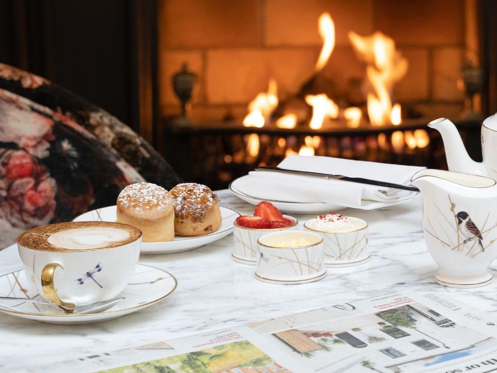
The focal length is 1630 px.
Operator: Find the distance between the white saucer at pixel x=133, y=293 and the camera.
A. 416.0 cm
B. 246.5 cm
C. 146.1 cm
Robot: C
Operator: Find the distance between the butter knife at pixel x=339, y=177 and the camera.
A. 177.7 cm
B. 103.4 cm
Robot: A
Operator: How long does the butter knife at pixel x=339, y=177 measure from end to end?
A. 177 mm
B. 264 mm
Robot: A
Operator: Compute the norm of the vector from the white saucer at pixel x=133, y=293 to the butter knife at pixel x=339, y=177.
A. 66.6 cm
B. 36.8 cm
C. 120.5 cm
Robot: B
